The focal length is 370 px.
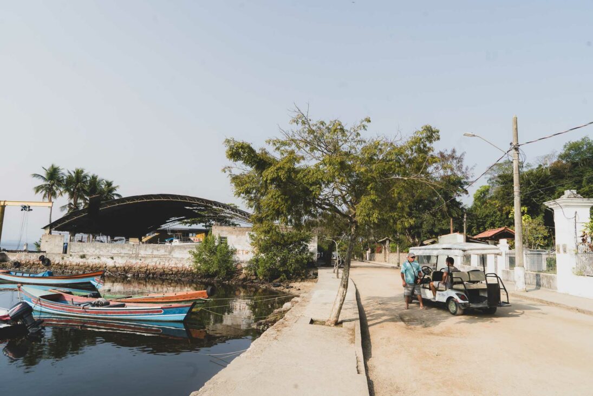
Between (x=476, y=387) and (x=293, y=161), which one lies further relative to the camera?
(x=293, y=161)

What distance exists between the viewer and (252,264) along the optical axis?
32312mm

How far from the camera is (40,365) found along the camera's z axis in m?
10.2

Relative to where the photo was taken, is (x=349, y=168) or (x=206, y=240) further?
(x=206, y=240)

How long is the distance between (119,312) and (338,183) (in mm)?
10465

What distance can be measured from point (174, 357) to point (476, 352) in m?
8.20

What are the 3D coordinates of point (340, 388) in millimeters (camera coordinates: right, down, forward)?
(645, 2756, 5344)

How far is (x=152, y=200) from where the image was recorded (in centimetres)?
3956

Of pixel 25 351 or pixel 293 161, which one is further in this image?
pixel 25 351

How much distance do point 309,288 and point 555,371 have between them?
729 inches

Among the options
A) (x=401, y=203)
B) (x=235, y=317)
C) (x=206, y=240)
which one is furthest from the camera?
(x=206, y=240)

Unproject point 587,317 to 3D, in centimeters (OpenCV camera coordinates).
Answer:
(917, 376, 1159)

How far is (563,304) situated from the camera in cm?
1348

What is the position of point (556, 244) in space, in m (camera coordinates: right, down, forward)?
(11.62, 2.07, 16.45)

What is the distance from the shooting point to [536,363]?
6.75m

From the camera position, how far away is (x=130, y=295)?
66.8ft

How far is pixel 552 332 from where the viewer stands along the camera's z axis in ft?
30.4

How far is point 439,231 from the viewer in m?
44.7

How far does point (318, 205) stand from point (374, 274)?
22.4 meters

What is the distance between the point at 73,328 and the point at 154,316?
3005 mm

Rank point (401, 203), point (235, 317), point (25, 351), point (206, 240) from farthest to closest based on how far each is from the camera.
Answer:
point (206, 240), point (235, 317), point (25, 351), point (401, 203)

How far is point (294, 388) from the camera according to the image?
17.4 feet

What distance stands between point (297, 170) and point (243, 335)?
7153mm
